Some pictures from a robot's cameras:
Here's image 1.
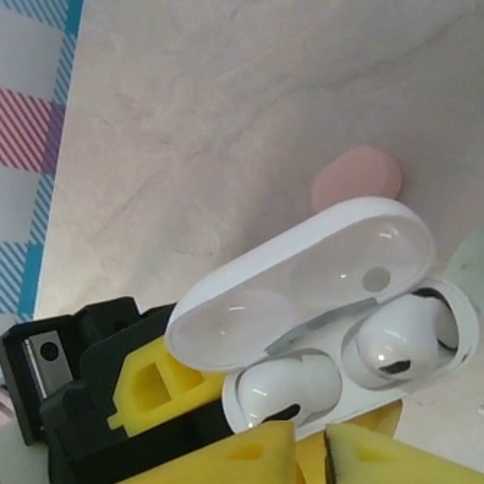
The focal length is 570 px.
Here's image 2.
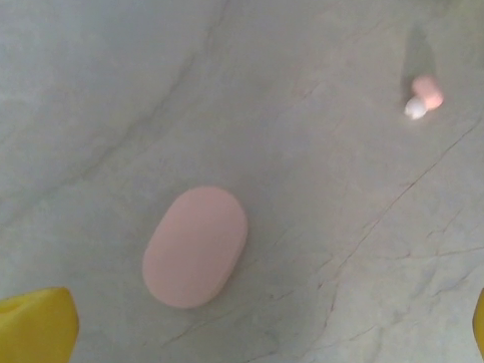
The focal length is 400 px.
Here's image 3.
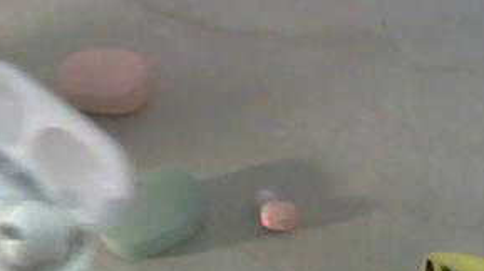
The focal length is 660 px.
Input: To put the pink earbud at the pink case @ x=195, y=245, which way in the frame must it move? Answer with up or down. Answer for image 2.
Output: Down
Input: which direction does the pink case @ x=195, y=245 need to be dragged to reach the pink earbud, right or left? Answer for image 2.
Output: Right
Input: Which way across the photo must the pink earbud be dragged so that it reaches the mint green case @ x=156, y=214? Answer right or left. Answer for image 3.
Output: Left
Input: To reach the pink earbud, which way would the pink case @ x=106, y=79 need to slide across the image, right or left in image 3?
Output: Right
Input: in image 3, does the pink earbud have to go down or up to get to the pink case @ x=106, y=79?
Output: Up
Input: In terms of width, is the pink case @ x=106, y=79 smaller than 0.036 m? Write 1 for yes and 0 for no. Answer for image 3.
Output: 0
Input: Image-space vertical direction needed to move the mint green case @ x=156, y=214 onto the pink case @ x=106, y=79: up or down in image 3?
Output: Up
